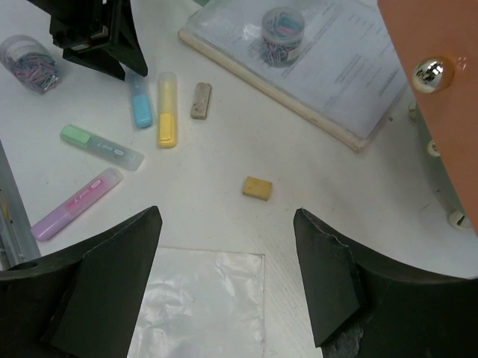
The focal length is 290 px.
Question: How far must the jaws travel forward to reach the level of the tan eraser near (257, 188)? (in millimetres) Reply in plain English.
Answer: Depth-wise, along the approach, the tan eraser near (257, 188) lies in front of the fingers by 141 millimetres.

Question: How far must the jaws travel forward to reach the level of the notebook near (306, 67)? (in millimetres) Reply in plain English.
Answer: Depth-wise, along the approach, the notebook near (306, 67) lies in front of the fingers by 322 millimetres.

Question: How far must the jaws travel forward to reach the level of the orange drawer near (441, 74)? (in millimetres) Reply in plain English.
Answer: Depth-wise, along the approach, the orange drawer near (441, 74) lies in front of the fingers by 85 millimetres.

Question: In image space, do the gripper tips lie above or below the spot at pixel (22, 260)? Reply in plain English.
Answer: The gripper tips appear above the spot at pixel (22, 260) in the frame.

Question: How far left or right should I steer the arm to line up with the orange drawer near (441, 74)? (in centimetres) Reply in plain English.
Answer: The sideways correction needed to align the end effector with the orange drawer near (441, 74) is 13.1 centimetres to the right.

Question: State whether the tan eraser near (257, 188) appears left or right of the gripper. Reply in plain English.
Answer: To line up with the tan eraser near (257, 188), the gripper must shift right.

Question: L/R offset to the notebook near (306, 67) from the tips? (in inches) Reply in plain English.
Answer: Measured left/right from the fingertips, the notebook near (306, 67) sits 4.1 inches to the right.

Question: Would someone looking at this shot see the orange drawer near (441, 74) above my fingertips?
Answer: Yes.

